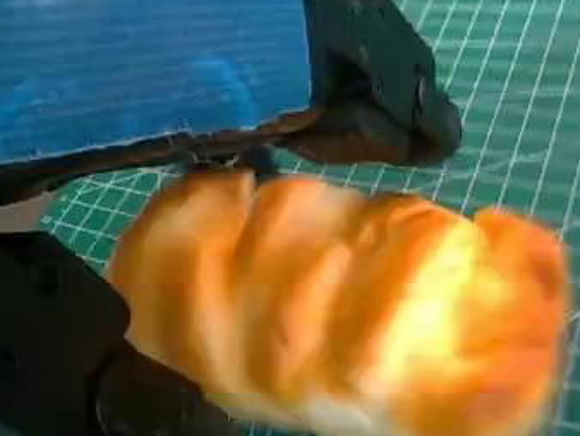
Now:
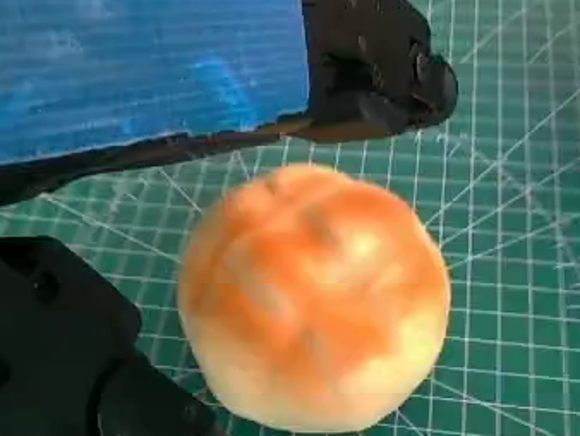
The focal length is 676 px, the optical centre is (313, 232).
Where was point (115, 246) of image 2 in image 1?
out of view
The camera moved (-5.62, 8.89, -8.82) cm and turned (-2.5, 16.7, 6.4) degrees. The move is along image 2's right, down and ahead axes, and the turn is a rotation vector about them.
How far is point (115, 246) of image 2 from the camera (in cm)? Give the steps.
In image 1: out of view, so can't triangulate
Depth ~ 23.3 cm
